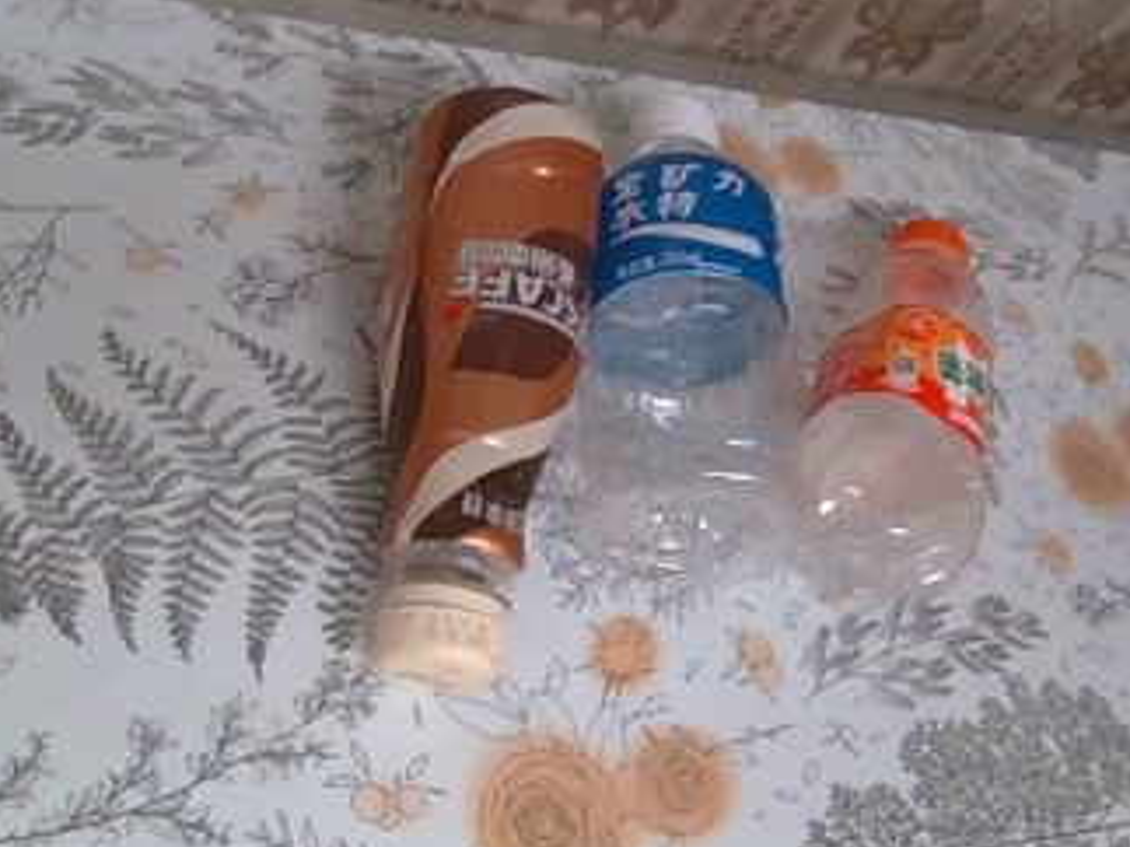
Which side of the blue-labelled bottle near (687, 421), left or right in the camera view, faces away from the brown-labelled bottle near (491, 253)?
right

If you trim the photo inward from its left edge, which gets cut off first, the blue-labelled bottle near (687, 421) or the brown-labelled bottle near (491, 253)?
the brown-labelled bottle

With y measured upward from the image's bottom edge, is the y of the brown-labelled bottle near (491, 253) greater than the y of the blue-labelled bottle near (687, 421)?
yes

